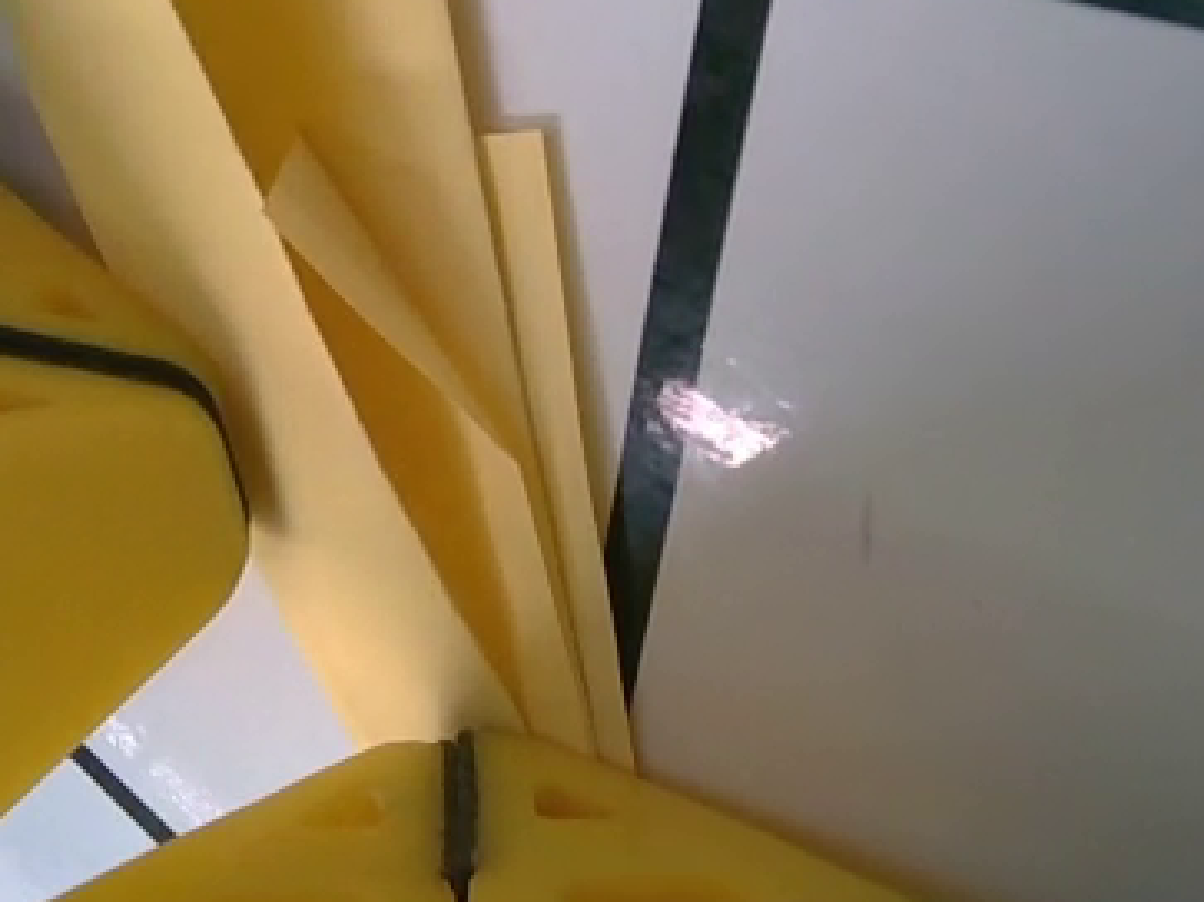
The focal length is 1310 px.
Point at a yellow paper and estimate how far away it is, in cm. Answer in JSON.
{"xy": [522, 190], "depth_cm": 7.6}
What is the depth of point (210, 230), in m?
0.09
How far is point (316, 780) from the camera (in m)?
0.08
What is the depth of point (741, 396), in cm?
7.1
